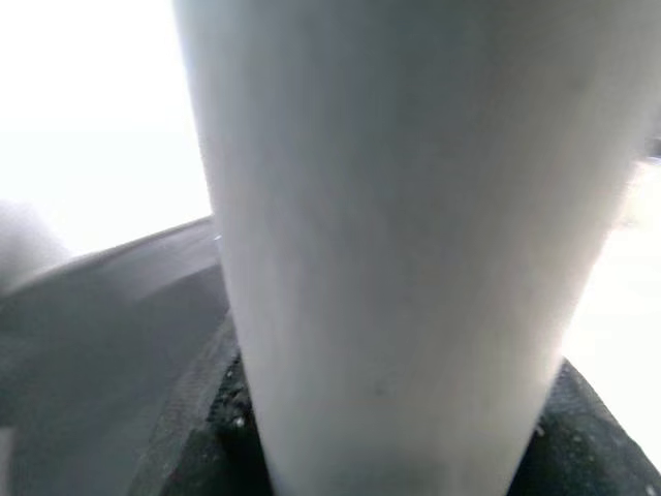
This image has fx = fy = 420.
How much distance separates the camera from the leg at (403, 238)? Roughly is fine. Roughly 4 cm.
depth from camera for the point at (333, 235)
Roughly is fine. Roughly 5 cm.
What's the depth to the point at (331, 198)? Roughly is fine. Roughly 4 cm.
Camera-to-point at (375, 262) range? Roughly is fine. Roughly 5 cm.
